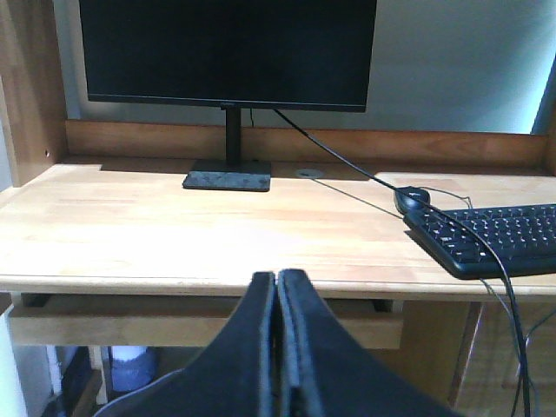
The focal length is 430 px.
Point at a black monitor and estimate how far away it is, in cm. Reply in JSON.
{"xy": [228, 52], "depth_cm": 81.6}
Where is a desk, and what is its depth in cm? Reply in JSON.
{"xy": [175, 235], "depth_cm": 66.2}
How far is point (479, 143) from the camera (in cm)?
106.3
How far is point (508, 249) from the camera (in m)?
0.614
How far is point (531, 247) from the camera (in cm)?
62.3
